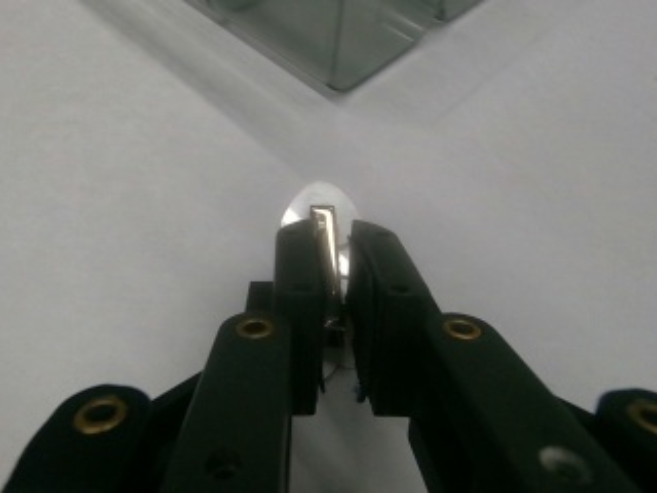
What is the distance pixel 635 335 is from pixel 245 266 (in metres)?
0.100

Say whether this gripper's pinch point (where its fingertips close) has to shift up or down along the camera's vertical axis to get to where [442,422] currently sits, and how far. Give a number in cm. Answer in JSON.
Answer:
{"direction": "down", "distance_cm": 1.8}

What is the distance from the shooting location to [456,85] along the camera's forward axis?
160mm

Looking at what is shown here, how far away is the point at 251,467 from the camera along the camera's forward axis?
4.5 cm

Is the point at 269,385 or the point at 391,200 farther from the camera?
the point at 391,200

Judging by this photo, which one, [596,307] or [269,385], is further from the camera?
[596,307]

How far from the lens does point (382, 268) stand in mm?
81

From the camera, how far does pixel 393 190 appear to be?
13.3cm

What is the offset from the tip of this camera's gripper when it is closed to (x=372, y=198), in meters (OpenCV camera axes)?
(0.012, -0.020, 0.018)

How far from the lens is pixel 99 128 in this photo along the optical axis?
13.6cm

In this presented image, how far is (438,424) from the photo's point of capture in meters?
0.065

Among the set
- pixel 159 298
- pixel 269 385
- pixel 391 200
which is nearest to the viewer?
pixel 269 385

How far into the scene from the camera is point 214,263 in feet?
0.379

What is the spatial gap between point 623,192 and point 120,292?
0.485 ft

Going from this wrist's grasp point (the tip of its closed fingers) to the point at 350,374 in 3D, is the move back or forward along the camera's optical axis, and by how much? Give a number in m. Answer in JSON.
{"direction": "back", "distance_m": 0.023}

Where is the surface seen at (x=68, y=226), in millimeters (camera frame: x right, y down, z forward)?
(-71, -5, 117)

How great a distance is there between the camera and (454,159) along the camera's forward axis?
14.2 centimetres

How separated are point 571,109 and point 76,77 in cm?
17.0

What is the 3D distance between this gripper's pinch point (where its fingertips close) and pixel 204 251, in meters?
0.035

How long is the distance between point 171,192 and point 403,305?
81mm

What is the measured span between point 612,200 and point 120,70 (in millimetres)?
165

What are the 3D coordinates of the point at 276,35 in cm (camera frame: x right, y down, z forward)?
(-2.0, -7.8, 16.5)

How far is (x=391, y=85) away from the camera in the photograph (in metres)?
0.157

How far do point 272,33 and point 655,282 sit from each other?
0.480ft

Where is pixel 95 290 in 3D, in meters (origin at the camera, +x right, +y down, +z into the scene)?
(-0.059, 0.011, 0.108)

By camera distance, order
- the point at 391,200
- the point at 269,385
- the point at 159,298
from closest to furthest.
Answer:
the point at 269,385, the point at 159,298, the point at 391,200

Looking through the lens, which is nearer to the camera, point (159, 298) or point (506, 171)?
point (159, 298)
